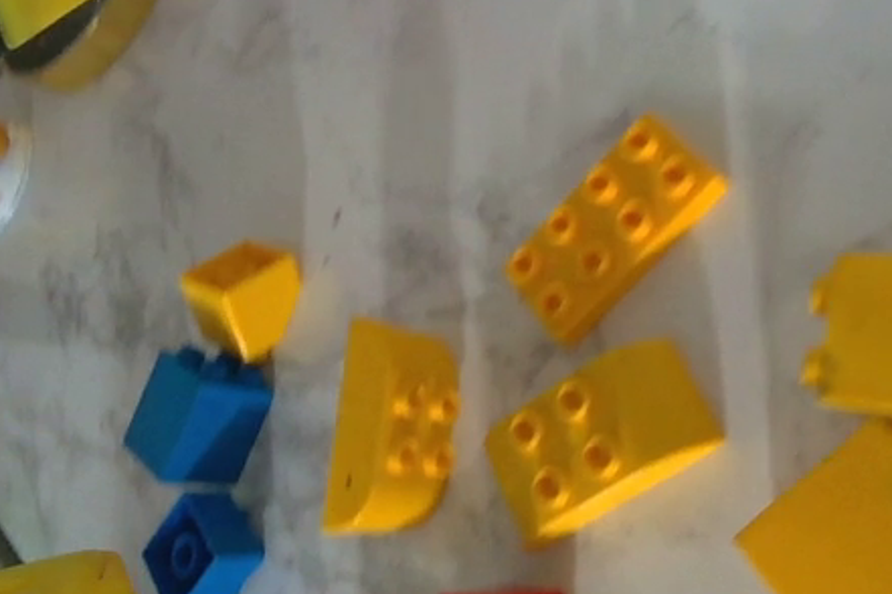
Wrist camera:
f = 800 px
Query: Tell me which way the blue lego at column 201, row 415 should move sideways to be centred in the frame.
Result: right
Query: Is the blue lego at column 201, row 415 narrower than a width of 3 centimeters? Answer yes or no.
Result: No.
